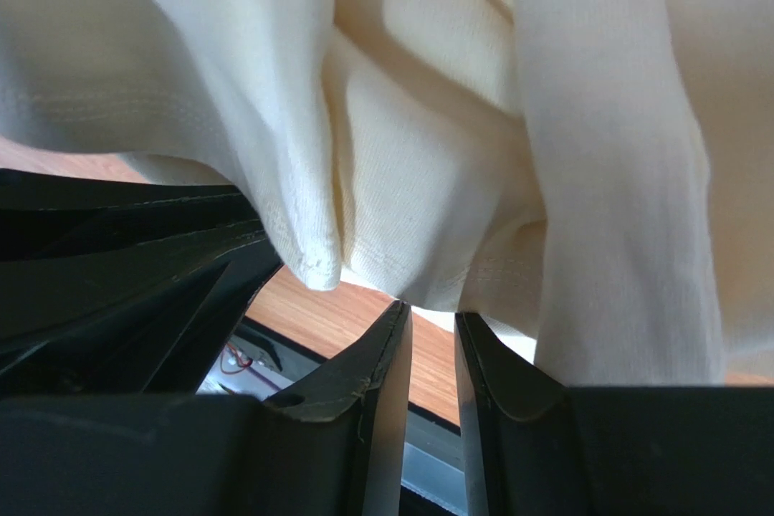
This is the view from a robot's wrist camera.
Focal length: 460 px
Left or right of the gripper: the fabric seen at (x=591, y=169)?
The answer is right.
